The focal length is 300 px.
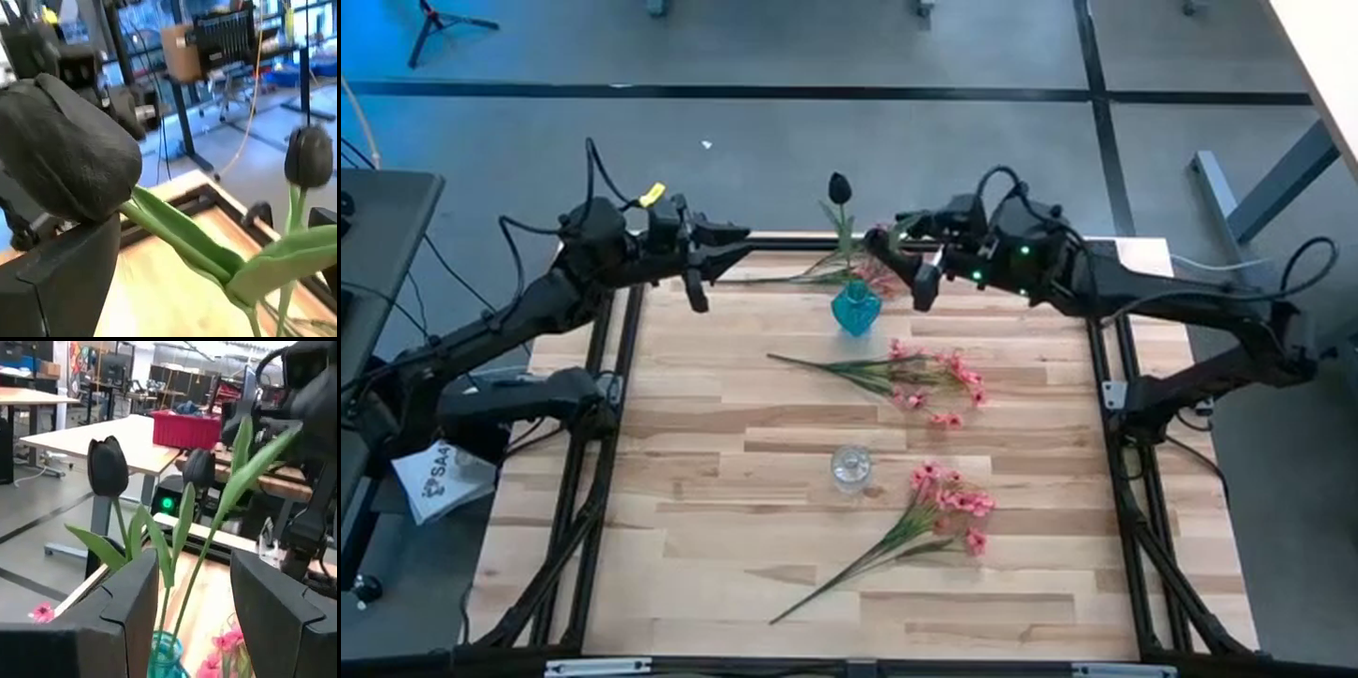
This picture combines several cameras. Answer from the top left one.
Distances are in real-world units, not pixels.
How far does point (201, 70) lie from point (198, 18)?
1.187 ft

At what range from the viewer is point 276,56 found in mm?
2392

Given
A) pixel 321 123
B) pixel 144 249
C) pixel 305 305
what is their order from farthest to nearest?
1. pixel 321 123
2. pixel 144 249
3. pixel 305 305

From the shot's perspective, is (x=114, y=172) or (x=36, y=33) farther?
(x=36, y=33)

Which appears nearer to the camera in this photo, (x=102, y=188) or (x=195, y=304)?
(x=102, y=188)

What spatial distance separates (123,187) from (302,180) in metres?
0.15

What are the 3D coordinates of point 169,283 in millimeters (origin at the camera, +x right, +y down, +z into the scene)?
(2, 203, 538)

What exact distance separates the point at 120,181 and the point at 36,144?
0.085 ft

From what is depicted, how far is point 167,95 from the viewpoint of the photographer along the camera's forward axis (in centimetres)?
306.4

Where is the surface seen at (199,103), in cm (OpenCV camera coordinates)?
(37.5, -79.0, 367.3)

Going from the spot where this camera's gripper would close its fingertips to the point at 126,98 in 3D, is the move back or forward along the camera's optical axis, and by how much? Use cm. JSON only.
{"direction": "forward", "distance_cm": 22.4}

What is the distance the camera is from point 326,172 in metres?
0.20

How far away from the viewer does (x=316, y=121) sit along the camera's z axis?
289.8 centimetres

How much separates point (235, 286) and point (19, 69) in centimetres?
35.0

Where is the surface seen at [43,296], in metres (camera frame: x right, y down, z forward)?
(-0.025, 0.025, 0.062)

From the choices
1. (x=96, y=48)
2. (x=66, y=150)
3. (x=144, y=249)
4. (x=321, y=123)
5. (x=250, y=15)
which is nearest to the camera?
(x=66, y=150)

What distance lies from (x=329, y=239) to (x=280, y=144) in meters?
2.77

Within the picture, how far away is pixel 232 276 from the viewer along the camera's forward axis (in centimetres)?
9.7

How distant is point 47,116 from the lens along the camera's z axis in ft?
0.30

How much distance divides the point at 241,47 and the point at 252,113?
4.109 ft

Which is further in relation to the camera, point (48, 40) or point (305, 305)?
point (305, 305)

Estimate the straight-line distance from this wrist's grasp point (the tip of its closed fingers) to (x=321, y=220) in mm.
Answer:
34

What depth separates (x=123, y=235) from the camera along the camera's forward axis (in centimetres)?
66.9

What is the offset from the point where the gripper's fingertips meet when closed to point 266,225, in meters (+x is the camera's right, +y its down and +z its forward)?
(0.176, 0.093, 0.480)

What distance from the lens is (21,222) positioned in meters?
0.54

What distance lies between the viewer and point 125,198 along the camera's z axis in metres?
0.10

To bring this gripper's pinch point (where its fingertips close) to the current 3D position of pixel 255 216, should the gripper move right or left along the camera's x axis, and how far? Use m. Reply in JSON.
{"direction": "right", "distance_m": 0.157}
